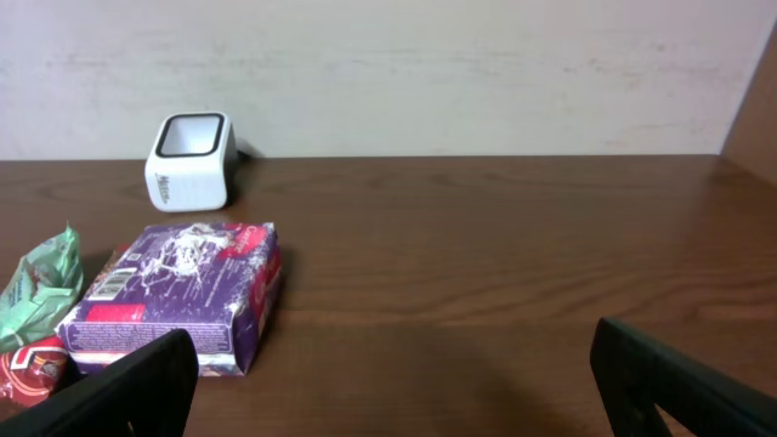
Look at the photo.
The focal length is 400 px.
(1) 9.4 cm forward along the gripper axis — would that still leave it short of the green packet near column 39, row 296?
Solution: Yes.
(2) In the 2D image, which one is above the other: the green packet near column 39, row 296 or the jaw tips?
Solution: In the 2D image, the green packet near column 39, row 296 is above the jaw tips.
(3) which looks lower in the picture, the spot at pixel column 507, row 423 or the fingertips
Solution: In the picture, the spot at pixel column 507, row 423 appears lower than the fingertips.
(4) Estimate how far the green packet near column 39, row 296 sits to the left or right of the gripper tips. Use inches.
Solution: Around 10.1 in left.
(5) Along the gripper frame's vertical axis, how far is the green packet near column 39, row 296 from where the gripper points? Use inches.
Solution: Go 4.0 in down.
